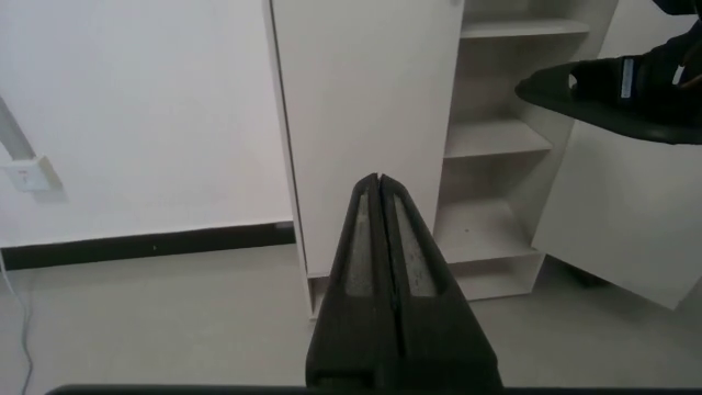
depth from camera for the floor @ (165, 318)
(in inches) Round it.
29 inches.
Could you check which is nearer to the camera, pixel (99, 87) or pixel (168, 291)?
Pixel (99, 87).
How far would I have to move to get from pixel (21, 199) to pixel (464, 26) in a straight line in inches? Round it.
36 inches.
If I'm looking through this camera, how far away is pixel (117, 364) in inches? Round it.
26 inches.
Camera-to-pixel (112, 117) range in inches? Round it.
27 inches.
Compute the depth of pixel (21, 199) in camera coordinates. (in inches) Round it.
29 inches.
What is the depth value of pixel (464, 26) in inches? Round it.
20 inches.
